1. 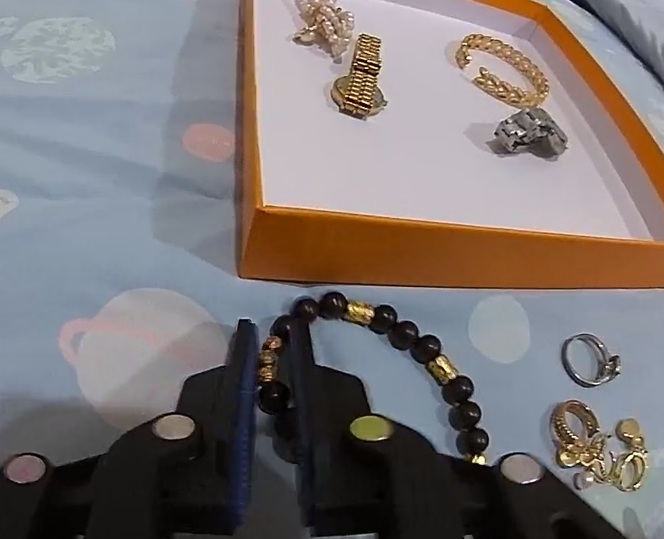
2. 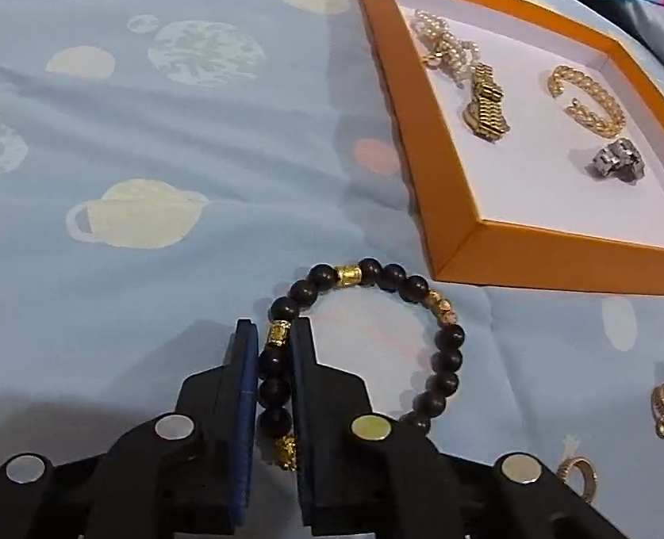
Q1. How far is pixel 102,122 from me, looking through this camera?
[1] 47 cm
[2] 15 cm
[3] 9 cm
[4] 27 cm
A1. [2] 15 cm

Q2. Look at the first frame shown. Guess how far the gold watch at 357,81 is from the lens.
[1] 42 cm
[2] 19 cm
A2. [2] 19 cm

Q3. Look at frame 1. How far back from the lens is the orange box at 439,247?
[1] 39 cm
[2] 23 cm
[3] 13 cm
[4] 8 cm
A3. [3] 13 cm

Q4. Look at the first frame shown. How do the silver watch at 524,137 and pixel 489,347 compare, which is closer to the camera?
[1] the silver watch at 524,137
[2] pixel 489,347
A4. [2] pixel 489,347

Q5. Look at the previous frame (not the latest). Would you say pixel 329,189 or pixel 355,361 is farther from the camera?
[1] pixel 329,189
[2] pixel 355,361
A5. [1] pixel 329,189

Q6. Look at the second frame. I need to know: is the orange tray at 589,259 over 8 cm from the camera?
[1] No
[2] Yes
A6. [2] Yes

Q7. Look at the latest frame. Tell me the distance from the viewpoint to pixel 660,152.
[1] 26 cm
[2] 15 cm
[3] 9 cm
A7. [1] 26 cm

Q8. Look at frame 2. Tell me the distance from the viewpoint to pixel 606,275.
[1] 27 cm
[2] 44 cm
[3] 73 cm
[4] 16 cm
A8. [4] 16 cm

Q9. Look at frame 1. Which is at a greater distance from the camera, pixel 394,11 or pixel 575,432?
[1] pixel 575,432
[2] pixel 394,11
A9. [2] pixel 394,11

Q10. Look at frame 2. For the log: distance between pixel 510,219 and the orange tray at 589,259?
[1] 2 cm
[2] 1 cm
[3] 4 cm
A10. [3] 4 cm

